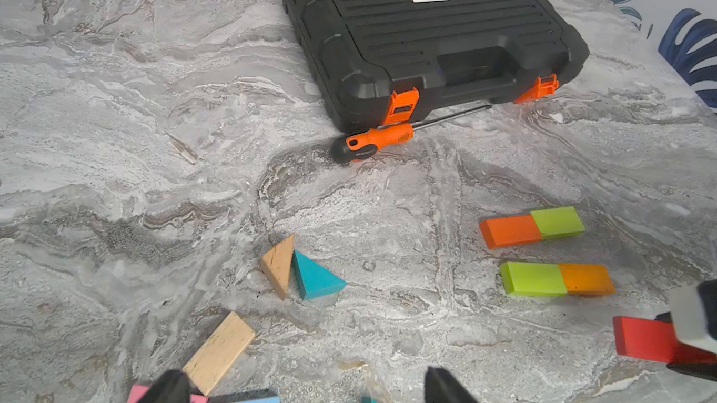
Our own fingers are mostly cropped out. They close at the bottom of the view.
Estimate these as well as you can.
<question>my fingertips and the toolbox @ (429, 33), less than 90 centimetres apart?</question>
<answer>Yep</answer>
